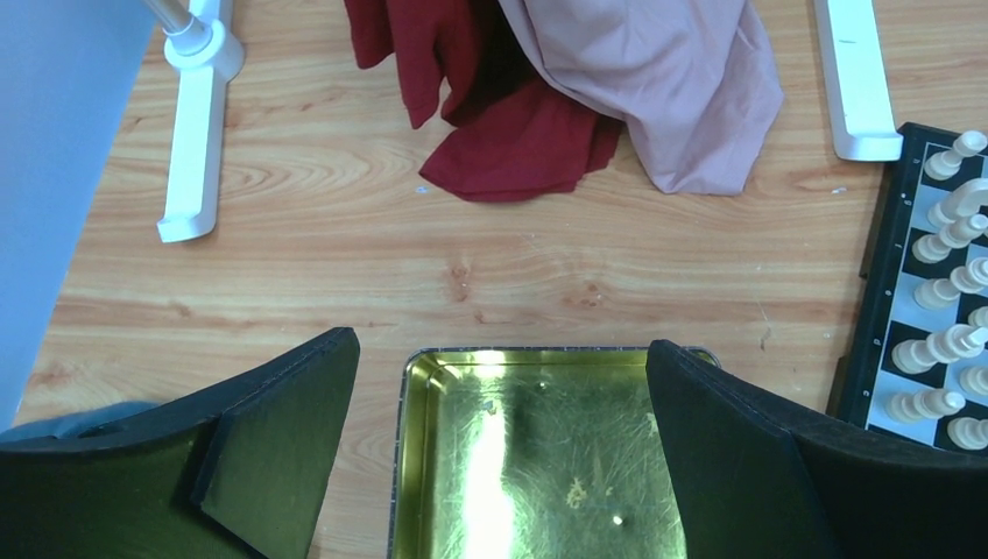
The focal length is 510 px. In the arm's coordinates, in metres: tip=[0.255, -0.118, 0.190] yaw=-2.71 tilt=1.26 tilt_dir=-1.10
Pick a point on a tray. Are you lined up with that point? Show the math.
Tray: at (533, 474)
Where the gripper would land if lowered straight down: (535, 419)
Offset right in the picture ≈ -0.002 m
Offset up in the picture ≈ -0.031 m
Picture right, in the arm's axes = (cos(yaw), sin(yaw)) = (cos(-2.71), sin(-2.71)) = (-0.908, -0.418)
Picture up, in the arm's axes = (-sin(yaw), cos(yaw)) = (0.418, -0.908)
Move = offset right · picture right + offset up · picture up = -0.002 · (-0.908, -0.418) + (-0.031) · (0.418, -0.908) = (-0.011, 0.029) m
Target = tip + move = (0.255, -0.118) + (-0.011, 0.029) = (0.244, -0.089) m
Length of the move = √((-0.011)² + 0.029²) = 0.031 m
Lined up (within 0.02 m)? 0.031 ≥ 0.02, so no
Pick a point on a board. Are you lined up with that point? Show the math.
Board: at (896, 320)
Where the gripper would land if lowered straight down: (535, 419)
Offset right in the picture ≈ 0.211 m
Offset up in the picture ≈ 0.054 m
Picture right, in the arm's axes = (cos(yaw), sin(yaw)) = (cos(-2.71), sin(-2.71)) = (-0.908, -0.418)
Picture up, in the arm's axes = (-sin(yaw), cos(yaw)) = (0.418, -0.908)
Move = offset right · picture right + offset up · picture up = 0.211 · (-0.908, -0.418) + 0.054 · (0.418, -0.908) = (-0.169, -0.137) m
Target = tip + move = (0.255, -0.118) + (-0.169, -0.137) = (0.086, -0.255) m
Length of the move = √((-0.169)² + (-0.137)²) = 0.218 m
Lined up (within 0.02 m)? 0.218 ≥ 0.02, so no
